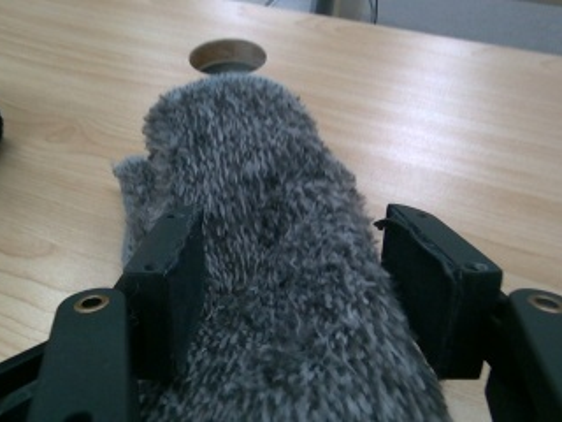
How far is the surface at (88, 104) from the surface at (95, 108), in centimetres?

0.6 centimetres

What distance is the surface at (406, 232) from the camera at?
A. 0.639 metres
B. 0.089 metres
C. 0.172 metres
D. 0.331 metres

B.

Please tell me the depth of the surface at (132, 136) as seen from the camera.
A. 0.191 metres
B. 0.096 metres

A.

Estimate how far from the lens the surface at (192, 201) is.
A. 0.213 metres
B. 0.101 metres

B.

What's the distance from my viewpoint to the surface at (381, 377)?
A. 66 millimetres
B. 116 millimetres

A.

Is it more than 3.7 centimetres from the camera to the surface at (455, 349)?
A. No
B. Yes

B.

